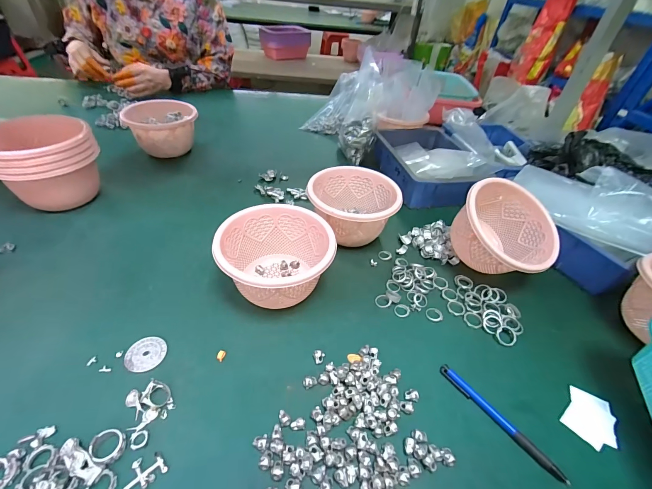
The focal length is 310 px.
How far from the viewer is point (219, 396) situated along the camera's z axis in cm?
32.5

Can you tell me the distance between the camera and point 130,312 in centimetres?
39.5

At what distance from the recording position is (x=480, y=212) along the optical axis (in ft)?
1.725

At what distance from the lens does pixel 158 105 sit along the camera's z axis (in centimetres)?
66.9

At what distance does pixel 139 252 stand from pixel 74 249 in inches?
3.73

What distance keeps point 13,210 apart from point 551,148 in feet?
3.340

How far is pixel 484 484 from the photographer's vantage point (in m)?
0.284

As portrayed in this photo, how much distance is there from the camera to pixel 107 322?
0.380 meters

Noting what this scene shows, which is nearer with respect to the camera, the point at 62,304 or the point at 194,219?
the point at 62,304

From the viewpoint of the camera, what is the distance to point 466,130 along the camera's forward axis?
72.2cm

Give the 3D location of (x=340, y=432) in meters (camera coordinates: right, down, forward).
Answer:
(0.015, 0.186, 0.303)

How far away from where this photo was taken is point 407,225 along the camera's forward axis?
0.579 m

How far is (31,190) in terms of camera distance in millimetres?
476

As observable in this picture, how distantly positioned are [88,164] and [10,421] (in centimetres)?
38.9

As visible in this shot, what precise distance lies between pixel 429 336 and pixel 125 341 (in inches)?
14.77

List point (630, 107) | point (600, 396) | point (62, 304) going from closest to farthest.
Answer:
point (600, 396) → point (62, 304) → point (630, 107)

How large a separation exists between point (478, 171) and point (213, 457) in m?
0.622

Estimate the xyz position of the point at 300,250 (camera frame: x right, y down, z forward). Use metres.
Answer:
(-0.039, 0.010, 0.465)

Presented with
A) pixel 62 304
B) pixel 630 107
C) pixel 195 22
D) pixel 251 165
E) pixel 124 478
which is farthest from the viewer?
pixel 630 107

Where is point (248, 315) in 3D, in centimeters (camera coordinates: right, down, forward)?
(-10.2, 9.3, 40.1)

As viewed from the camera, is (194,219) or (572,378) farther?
(194,219)

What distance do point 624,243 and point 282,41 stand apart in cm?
199.3

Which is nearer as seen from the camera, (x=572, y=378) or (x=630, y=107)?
(x=572, y=378)
